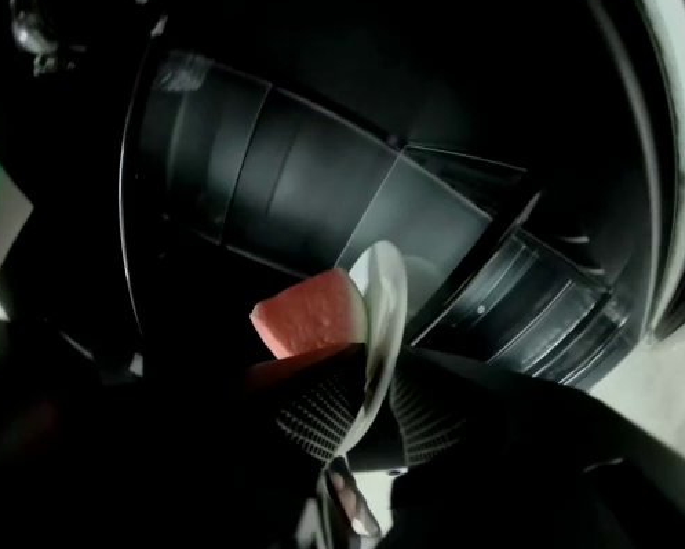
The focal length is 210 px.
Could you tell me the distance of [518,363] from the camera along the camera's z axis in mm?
438

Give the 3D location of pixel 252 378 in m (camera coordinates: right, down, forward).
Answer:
(-0.029, 0.033, 0.063)

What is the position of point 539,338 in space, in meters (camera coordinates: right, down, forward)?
(0.493, 0.185, 0.389)

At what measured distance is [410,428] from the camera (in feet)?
0.275

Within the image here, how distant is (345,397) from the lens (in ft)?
0.311

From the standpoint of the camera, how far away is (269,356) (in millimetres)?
305

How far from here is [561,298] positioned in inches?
11.98

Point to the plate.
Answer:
(382, 294)

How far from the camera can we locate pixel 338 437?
0.304ft

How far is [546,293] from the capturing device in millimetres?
327

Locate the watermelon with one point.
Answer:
(305, 315)

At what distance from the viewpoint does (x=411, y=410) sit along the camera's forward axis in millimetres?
85
